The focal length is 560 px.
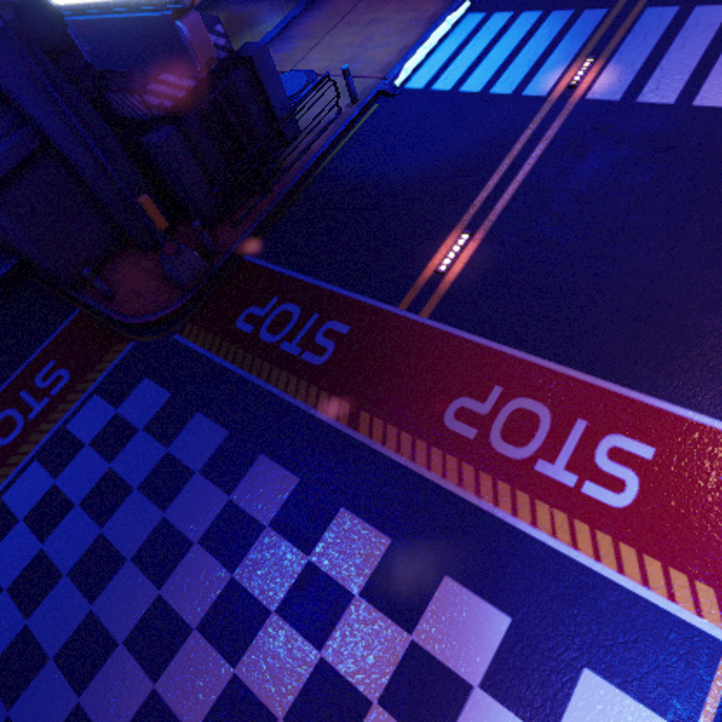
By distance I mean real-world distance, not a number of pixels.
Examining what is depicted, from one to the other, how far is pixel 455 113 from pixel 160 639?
43.0 feet

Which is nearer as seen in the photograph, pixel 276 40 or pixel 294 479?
pixel 294 479

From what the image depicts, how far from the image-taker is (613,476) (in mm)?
8414

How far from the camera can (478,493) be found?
28.5 ft

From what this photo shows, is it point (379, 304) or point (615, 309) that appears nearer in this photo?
point (615, 309)

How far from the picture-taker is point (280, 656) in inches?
318

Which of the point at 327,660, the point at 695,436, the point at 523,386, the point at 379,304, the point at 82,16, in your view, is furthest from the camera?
the point at 379,304

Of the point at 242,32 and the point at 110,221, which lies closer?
the point at 110,221

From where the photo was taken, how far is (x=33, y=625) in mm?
9182

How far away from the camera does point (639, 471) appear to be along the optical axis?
8.38m

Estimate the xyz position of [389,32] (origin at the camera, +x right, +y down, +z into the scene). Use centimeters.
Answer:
(85, -1046, 1706)

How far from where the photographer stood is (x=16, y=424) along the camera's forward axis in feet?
39.2

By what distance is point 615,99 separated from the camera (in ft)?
41.9

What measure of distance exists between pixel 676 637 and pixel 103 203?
13.5 m

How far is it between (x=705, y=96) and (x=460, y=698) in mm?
12168

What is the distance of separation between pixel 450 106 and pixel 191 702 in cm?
1382

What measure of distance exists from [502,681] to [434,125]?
38.9 ft

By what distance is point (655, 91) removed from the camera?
1257cm

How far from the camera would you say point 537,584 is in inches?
311

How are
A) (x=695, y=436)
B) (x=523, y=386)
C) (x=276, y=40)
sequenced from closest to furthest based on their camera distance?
(x=695, y=436) → (x=523, y=386) → (x=276, y=40)

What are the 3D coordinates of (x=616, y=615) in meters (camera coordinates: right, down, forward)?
(3.02, 3.03, 7.52)

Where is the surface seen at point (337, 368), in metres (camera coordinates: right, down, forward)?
(-0.51, 0.11, 10.58)

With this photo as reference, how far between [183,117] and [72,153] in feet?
8.85
